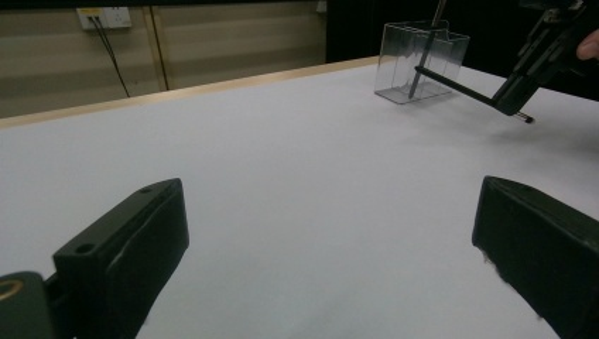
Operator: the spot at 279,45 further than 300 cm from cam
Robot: Nope.
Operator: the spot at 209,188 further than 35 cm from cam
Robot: Nope.
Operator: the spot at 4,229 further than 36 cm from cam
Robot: Nope.
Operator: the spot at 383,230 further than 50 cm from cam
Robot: Nope.
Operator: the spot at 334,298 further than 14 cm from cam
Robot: Yep.
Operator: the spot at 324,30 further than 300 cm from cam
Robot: Nope.
